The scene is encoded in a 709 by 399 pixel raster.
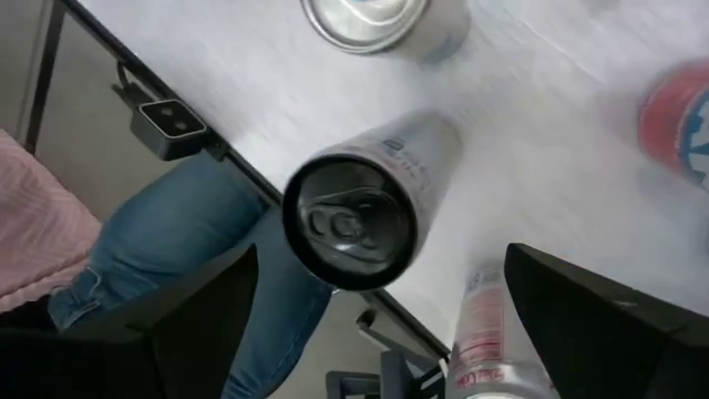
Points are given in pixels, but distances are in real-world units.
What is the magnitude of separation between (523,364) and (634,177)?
5.60 inches

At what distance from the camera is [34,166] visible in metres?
1.727

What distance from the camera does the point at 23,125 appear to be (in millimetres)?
1700

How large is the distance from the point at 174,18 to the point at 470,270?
0.337m

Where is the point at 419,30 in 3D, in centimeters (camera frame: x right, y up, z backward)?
(2.4, 6.2, -13.1)

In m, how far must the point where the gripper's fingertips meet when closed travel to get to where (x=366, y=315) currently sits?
1.309

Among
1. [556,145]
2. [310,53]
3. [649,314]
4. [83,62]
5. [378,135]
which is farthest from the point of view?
[83,62]

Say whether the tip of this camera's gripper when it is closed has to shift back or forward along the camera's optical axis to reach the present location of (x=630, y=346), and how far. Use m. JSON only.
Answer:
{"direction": "back", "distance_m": 0.040}

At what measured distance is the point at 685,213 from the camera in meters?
0.223

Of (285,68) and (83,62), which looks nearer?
(285,68)

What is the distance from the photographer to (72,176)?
5.577ft

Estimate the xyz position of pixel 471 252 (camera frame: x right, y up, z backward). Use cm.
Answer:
(9.3, -4.2, -28.5)

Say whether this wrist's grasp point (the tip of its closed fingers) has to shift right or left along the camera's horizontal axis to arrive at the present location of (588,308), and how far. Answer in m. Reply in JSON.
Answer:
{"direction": "right", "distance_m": 0.042}

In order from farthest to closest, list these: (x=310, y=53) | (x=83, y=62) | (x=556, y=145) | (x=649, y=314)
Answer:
(x=83, y=62) > (x=310, y=53) > (x=556, y=145) > (x=649, y=314)

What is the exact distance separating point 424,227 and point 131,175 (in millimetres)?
1725

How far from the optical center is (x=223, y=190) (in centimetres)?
55.3

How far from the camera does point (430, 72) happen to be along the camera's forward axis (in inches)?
9.97

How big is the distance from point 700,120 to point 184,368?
206 millimetres

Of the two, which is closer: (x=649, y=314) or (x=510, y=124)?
(x=649, y=314)

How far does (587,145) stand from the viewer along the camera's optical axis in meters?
0.231

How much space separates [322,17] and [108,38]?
1.091 feet

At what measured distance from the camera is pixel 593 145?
0.755ft

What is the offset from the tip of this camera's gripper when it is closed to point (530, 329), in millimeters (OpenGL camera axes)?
(40, -19, 7)

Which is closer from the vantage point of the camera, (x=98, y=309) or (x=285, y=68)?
(x=285, y=68)

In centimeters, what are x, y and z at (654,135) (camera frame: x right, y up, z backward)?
(16.3, 3.4, -19.2)

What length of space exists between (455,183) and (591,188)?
0.089 metres

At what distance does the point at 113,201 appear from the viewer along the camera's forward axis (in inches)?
64.70
